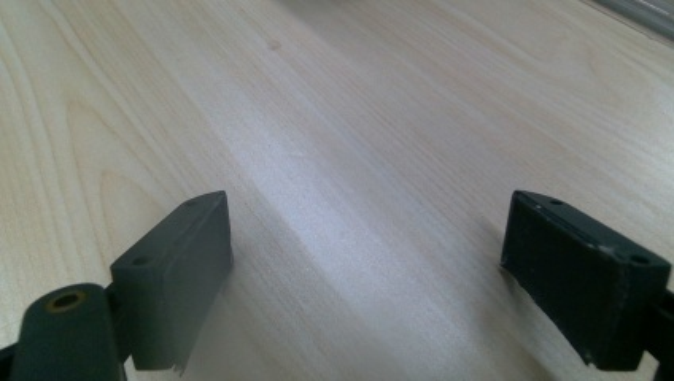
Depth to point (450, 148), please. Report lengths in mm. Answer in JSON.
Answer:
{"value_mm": 119}
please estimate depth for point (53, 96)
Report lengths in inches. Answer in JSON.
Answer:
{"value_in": 5.3}
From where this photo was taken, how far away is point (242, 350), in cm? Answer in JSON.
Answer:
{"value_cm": 9.0}
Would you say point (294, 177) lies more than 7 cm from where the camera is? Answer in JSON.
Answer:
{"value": true}
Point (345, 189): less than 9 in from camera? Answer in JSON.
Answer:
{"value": true}
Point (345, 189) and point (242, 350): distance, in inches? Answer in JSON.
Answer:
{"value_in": 2.2}
